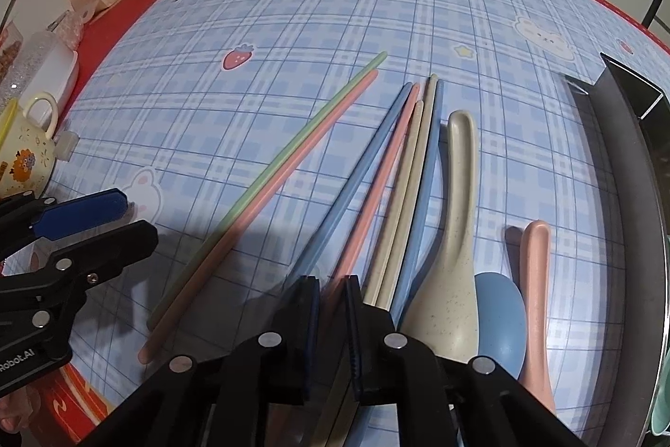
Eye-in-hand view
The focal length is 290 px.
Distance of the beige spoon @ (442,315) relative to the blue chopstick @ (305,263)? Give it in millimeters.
67
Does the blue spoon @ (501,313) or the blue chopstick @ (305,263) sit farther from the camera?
blue chopstick
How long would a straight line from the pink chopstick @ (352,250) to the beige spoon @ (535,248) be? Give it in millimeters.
89
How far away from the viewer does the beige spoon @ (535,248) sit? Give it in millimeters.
111
